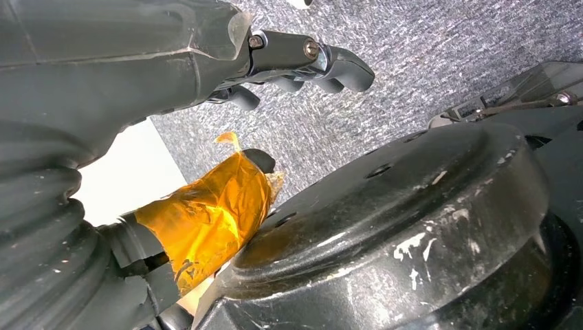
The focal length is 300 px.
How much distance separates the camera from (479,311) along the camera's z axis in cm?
6.7

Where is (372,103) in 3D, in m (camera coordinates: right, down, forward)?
(0.182, -0.149, 0.684)

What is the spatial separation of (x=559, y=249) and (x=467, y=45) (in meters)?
0.565

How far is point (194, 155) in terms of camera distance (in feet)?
3.940

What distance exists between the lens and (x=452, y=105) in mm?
586

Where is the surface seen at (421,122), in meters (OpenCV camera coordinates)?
(0.274, -0.097, 0.634)

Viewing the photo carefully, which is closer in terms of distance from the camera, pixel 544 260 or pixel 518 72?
pixel 544 260

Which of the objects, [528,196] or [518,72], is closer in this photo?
[528,196]

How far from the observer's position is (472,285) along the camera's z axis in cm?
6.4

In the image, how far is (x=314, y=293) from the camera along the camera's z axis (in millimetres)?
69

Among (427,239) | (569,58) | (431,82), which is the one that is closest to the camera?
(427,239)

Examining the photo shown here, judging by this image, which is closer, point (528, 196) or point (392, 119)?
point (528, 196)

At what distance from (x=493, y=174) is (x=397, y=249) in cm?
3.0

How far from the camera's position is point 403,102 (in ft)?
2.102

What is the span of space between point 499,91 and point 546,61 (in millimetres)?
74

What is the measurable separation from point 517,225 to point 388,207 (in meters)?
0.030

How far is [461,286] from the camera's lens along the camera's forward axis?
0.064 meters

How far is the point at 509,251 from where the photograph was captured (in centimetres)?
6.7

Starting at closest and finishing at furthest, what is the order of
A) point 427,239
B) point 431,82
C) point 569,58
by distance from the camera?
point 427,239
point 569,58
point 431,82

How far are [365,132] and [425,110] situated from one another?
149 millimetres

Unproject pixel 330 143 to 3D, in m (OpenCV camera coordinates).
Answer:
(0.099, -0.065, 0.796)

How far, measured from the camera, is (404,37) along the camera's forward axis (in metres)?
0.590

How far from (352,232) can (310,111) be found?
0.742 m
